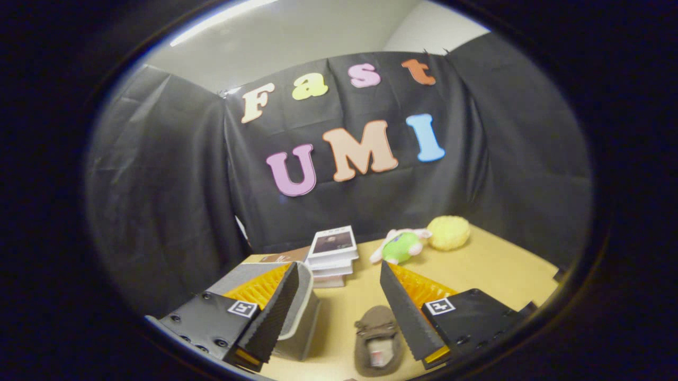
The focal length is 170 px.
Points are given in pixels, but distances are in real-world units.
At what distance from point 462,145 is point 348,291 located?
102.1cm

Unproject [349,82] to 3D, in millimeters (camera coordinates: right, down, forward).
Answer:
(36, -833, 866)

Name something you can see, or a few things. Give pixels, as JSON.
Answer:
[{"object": "shoe", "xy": [376, 341]}, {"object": "box", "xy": [296, 317]}]

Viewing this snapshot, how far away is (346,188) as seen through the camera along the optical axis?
3.251 feet

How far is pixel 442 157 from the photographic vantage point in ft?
2.887

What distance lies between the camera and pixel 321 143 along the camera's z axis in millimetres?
959

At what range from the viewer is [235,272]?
36.2cm

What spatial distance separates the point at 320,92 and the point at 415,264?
115.7cm

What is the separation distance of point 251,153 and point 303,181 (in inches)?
17.49

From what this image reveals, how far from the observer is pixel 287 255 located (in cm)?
66.0

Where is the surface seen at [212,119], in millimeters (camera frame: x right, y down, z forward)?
(-900, -609, 813)

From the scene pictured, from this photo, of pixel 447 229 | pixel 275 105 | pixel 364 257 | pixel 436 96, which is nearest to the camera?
pixel 447 229

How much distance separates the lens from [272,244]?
1.106 m

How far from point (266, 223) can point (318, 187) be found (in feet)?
1.517

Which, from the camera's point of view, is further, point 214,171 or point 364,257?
point 214,171

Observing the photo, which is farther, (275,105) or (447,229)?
(275,105)

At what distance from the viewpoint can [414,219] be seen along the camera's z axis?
95.2 cm

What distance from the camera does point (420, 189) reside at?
930mm
